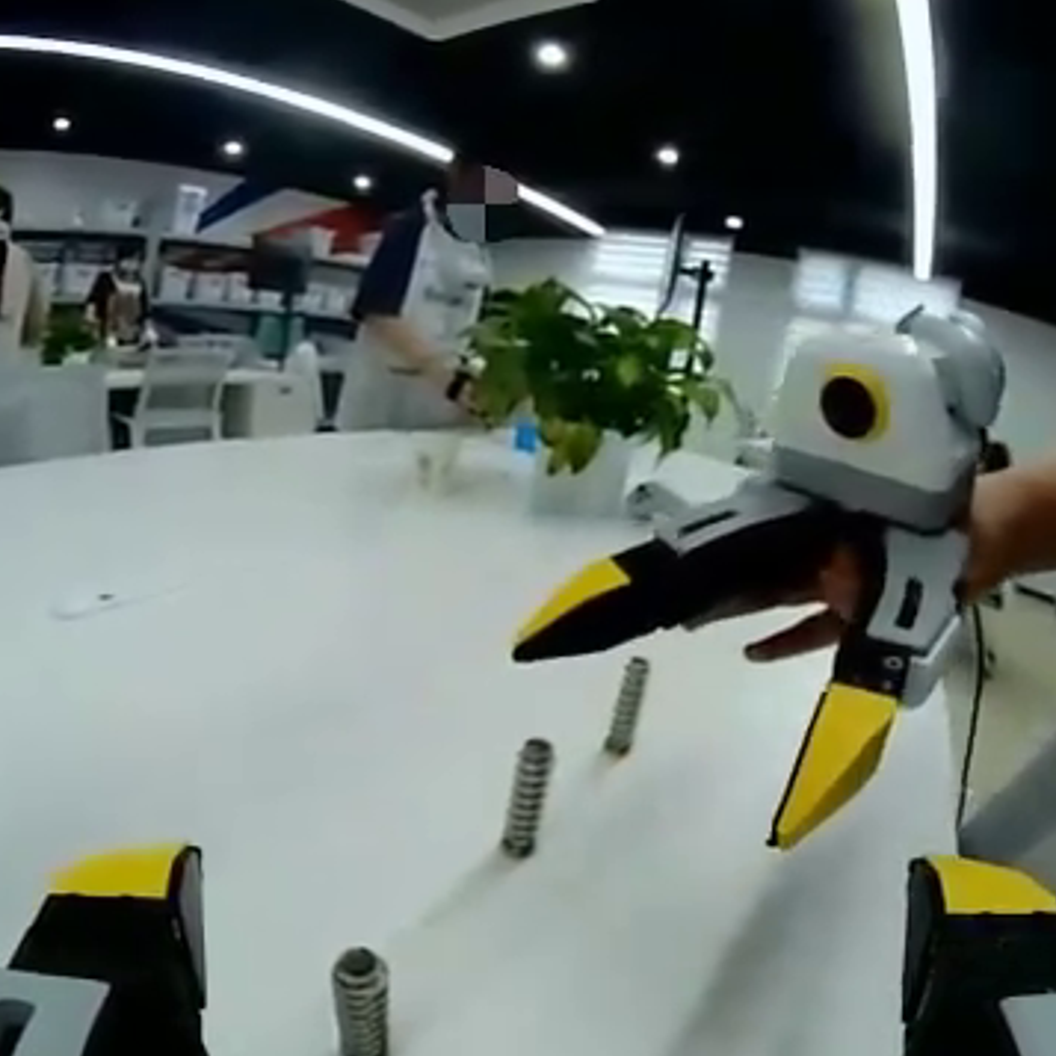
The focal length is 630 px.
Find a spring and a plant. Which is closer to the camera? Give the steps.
Spring: pixel (533, 761), depth ≈ 24.2 cm
Plant: pixel (598, 371), depth ≈ 81.2 cm
Compare the depths: 24.2 < 81.2
Answer: spring
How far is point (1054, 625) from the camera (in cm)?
387.1
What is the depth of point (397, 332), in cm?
131.4
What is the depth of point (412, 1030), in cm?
16.2
